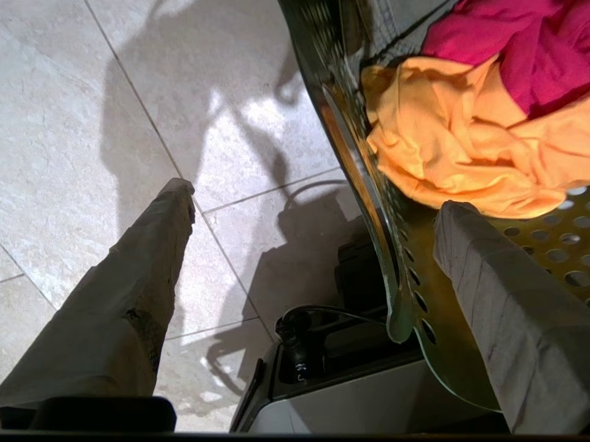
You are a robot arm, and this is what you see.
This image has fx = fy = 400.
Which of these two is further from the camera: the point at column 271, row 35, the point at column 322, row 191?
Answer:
the point at column 322, row 191
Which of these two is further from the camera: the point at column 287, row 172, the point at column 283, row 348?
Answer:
the point at column 287, row 172
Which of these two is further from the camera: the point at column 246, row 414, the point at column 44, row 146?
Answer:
the point at column 44, row 146
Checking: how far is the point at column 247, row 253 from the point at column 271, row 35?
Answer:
32.9 centimetres
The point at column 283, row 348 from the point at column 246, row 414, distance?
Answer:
7.7 centimetres
